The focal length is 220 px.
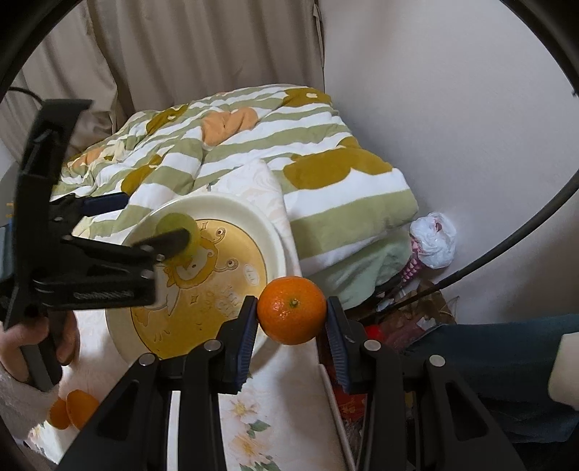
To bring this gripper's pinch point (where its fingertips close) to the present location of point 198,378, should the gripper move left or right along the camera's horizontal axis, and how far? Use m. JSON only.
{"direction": "left", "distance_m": 0.030}

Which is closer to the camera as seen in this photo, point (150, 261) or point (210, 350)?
point (210, 350)

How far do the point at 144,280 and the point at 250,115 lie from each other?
30.38 inches

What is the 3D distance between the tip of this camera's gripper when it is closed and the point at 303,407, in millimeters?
97

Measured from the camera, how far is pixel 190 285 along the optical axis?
210 mm

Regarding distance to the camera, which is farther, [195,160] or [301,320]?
[195,160]

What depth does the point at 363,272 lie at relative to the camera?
507mm

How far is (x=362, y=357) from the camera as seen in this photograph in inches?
2.83

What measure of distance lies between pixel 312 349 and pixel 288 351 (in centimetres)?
2.1

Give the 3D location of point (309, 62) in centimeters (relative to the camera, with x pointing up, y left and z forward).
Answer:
(99.6, -10.7, 88.9)

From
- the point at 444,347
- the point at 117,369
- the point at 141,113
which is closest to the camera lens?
the point at 117,369

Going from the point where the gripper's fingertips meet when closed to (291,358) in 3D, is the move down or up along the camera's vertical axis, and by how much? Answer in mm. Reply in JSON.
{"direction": "down", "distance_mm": 57}

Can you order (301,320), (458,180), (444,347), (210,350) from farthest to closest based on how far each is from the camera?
(458,180) > (444,347) > (301,320) > (210,350)

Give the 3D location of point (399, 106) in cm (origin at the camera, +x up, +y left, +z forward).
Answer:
(44.6, -34.7, 53.7)

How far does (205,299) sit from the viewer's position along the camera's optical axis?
20.2cm

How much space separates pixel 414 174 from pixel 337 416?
2.283ft

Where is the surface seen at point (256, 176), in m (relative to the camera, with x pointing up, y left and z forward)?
(0.091, 0.043, 0.274)

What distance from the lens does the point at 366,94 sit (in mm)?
677

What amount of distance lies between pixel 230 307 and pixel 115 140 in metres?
1.14

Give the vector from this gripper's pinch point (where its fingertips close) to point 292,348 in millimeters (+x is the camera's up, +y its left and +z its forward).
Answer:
(-49, -1, 46)

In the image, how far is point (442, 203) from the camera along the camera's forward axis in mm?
516

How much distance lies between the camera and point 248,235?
0.755ft

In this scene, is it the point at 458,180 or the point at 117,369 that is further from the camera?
the point at 458,180

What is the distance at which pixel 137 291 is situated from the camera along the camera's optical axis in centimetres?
9.6

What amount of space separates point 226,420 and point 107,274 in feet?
0.52

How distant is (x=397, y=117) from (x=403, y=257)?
0.45 metres

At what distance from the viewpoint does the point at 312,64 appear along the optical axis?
2.884 ft
